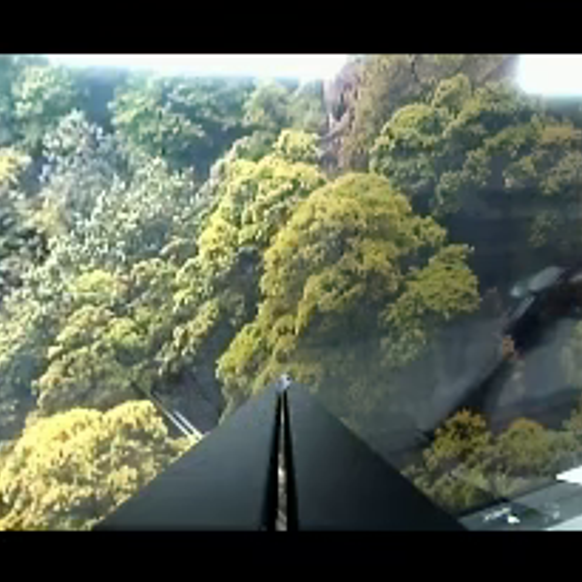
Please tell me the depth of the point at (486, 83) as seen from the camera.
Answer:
0.410 m
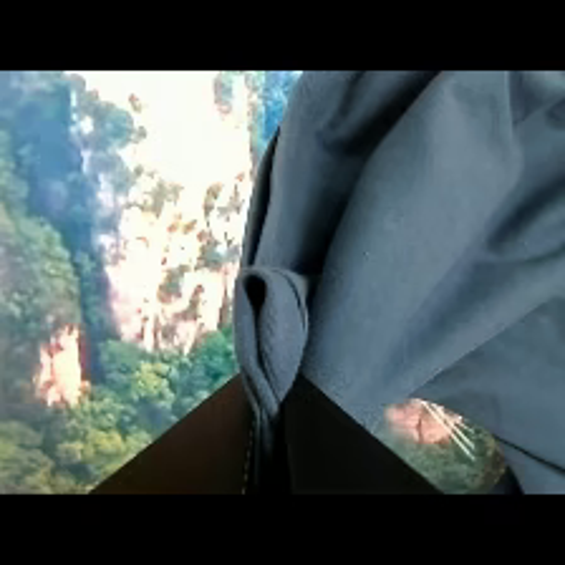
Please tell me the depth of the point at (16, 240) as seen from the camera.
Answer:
0.306 m
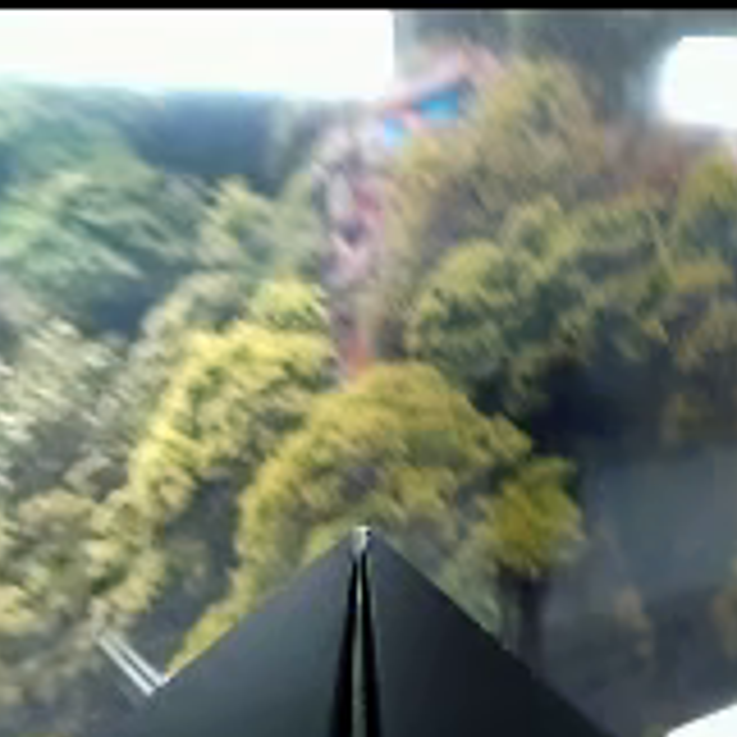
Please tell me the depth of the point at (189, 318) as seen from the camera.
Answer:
0.350 m
